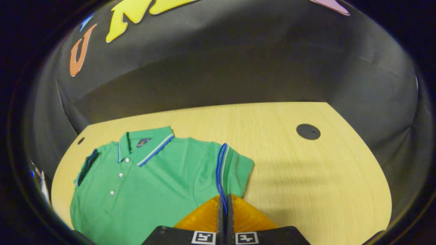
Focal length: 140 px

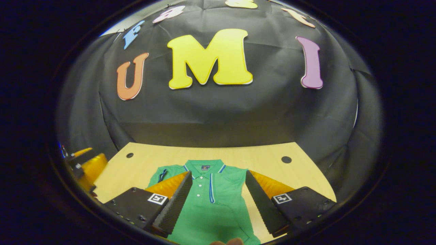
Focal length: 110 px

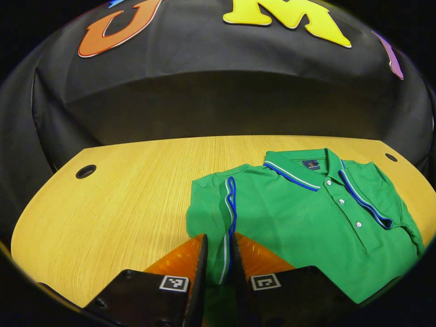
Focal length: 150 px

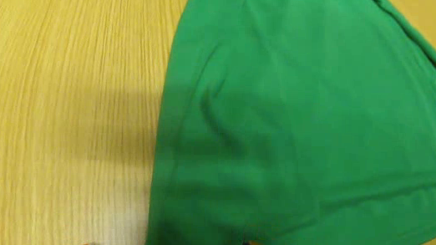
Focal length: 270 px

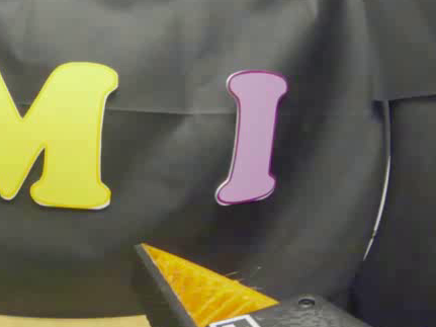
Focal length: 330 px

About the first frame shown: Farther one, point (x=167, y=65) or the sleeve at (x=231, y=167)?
Point (x=167, y=65).

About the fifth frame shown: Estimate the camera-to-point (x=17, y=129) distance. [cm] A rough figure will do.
49cm.

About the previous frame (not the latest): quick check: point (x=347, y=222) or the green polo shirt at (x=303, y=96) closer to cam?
Point (x=347, y=222).

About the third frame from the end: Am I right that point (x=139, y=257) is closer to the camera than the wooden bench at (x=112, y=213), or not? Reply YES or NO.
YES.

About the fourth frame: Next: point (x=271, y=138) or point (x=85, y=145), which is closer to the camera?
Point (x=85, y=145).

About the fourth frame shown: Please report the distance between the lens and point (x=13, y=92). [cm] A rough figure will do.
14cm.

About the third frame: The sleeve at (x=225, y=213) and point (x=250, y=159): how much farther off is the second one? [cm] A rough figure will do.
8cm.

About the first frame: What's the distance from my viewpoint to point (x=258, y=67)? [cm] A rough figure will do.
29cm.

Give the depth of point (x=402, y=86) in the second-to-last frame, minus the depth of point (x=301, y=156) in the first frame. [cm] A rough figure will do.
4cm.

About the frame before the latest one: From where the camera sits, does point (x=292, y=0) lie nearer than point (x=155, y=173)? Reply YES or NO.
NO.

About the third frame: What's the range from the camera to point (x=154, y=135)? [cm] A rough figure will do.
30cm.

